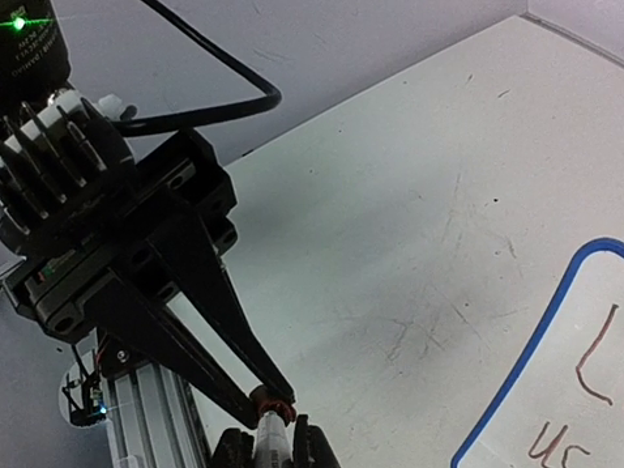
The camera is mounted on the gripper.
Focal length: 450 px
distance from camera to point x=161, y=16: 49.0 cm.
Euclidean point x=417, y=195–point x=11, y=71: 42.6 cm.
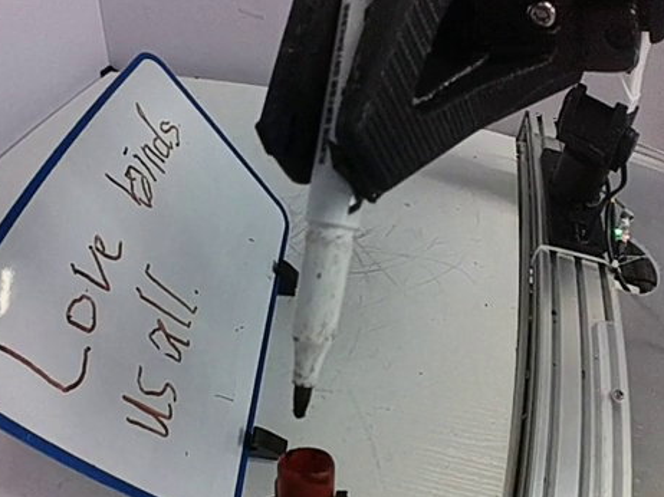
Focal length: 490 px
distance from camera to point x=6, y=423: 17.1 cm.
Euclidean point x=59, y=272–point x=216, y=138: 20.8 cm.
